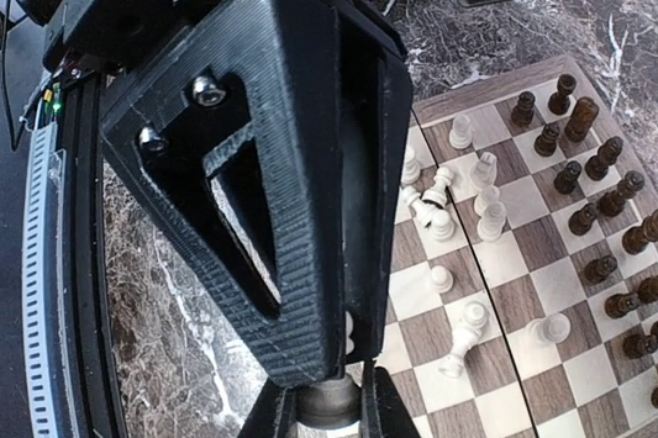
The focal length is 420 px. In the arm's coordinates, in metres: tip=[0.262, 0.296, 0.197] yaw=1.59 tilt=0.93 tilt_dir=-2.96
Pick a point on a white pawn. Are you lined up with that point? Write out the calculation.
White pawn: pixel (459, 138)
Going straight down, the gripper lands at: (390, 373)
Offset right in the picture ≈ 0.060 m
Offset up in the picture ≈ 0.149 m
Picture right, in the arm's axes = (cos(yaw), sin(yaw)) = (cos(1.59), sin(1.59)) = (-0.019, 1.000)
Picture up, in the arm's axes = (-sin(yaw), cos(yaw)) = (-1.000, -0.019)
Move = offset right * picture right + offset up * picture up = 0.060 * (-0.019, 1.000) + 0.149 * (-1.000, -0.019) = (-0.150, 0.057) m
Target = tip + move = (0.262, 0.296) + (-0.150, 0.057) = (0.112, 0.353) m
Length of the move = sqrt((-0.150)^2 + 0.057^2) = 0.160 m
Lined up (within 0.02 m)? 0.160 >= 0.02, so no
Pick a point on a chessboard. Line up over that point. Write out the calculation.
Chessboard: pixel (569, 401)
Going straight down, the gripper lands at: (390, 373)
Offset right in the picture ≈ 0.111 m
Offset up in the picture ≈ -0.030 m
Picture right, in the arm's axes = (cos(yaw), sin(yaw)) = (cos(1.59), sin(1.59)) = (-0.019, 1.000)
Picture up, in the arm's axes = (-sin(yaw), cos(yaw)) = (-1.000, -0.019)
Move = offset right * picture right + offset up * picture up = 0.111 * (-0.019, 1.000) + (-0.030) * (-1.000, -0.019) = (0.028, 0.112) m
Target = tip + move = (0.262, 0.296) + (0.028, 0.112) = (0.290, 0.408) m
Length of the move = sqrt(0.028^2 + 0.112^2) = 0.115 m
Lined up to begin with (within 0.02 m)? 0.115 >= 0.02, so no
